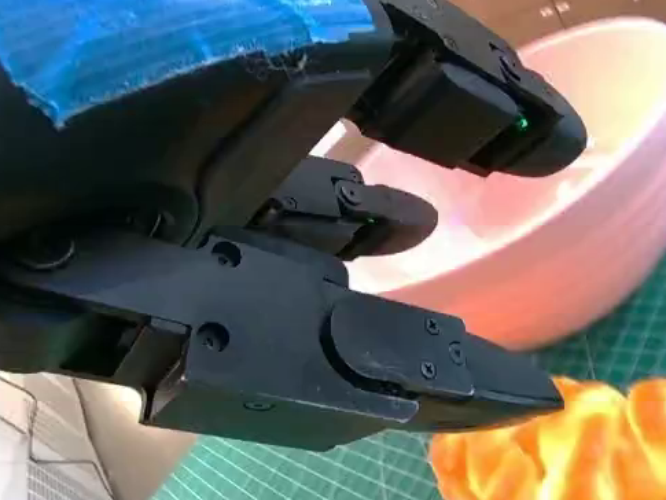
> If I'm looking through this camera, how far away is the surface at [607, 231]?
0.189 metres
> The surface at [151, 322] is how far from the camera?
0.066 metres
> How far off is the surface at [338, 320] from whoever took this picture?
0.081 metres
